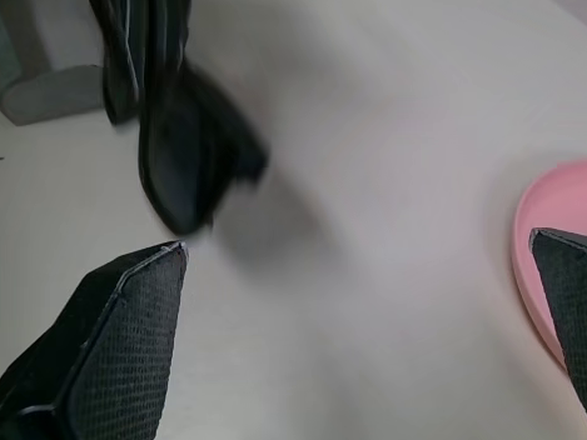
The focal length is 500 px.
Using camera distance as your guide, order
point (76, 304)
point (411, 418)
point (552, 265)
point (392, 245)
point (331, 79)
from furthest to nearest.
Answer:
point (331, 79) > point (392, 245) > point (411, 418) > point (552, 265) > point (76, 304)

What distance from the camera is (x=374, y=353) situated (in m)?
0.224

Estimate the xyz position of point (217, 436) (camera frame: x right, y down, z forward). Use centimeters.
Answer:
(-2.9, 8.4, 19.1)

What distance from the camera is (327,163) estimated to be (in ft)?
0.982

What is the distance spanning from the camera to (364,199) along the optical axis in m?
0.286

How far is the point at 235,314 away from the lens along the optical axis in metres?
0.226

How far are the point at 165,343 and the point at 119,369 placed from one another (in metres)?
0.020

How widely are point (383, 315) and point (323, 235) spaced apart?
53 millimetres

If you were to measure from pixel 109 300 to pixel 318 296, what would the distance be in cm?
17.5

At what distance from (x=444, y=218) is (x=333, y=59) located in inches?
6.26

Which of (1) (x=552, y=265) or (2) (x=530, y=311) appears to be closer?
(1) (x=552, y=265)

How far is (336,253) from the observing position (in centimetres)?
25.7

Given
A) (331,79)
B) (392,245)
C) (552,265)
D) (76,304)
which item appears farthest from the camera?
(331,79)

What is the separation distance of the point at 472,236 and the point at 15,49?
275 mm

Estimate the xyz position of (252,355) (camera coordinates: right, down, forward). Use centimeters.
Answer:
(-1.8, 5.9, 21.5)

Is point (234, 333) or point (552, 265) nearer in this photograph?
point (552, 265)

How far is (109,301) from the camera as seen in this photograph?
0.229ft

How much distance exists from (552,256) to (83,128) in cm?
26.2

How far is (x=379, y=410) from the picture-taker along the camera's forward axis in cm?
20.8

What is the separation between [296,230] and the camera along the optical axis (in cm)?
26.2

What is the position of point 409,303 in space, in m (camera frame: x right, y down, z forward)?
(0.058, 0.041, 0.245)

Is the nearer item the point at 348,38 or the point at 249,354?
the point at 249,354

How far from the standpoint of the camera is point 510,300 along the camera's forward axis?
0.840 feet
